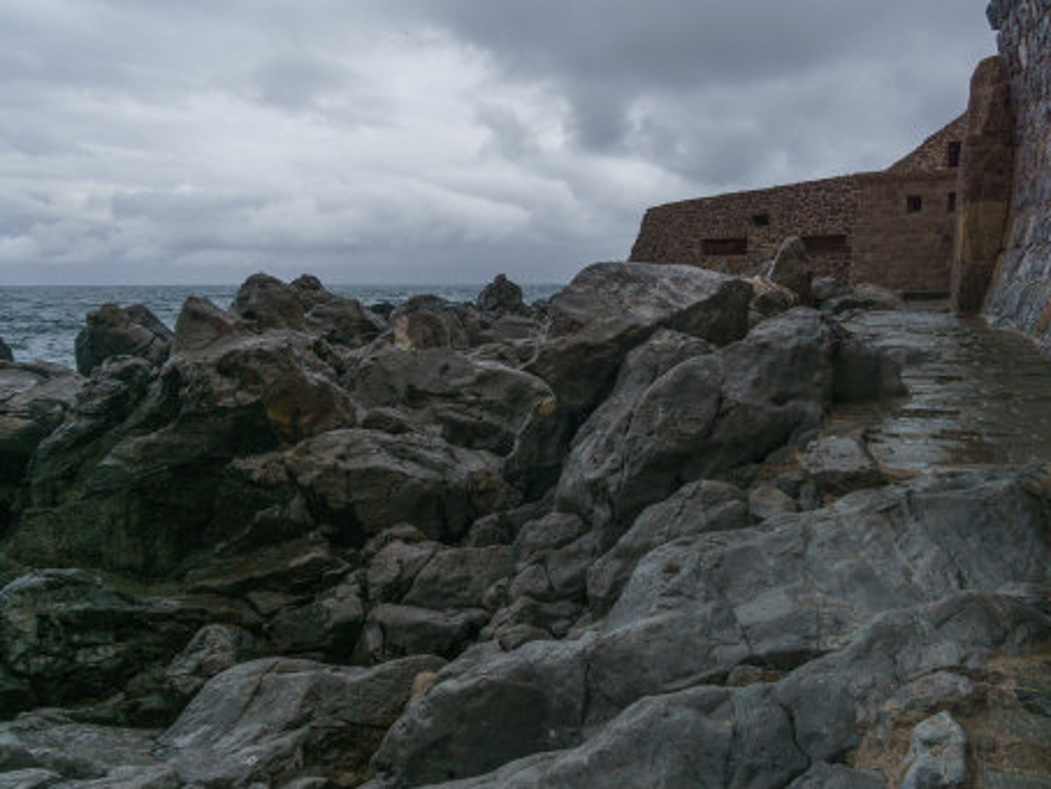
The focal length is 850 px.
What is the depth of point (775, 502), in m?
4.72
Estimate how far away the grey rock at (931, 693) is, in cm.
266.4
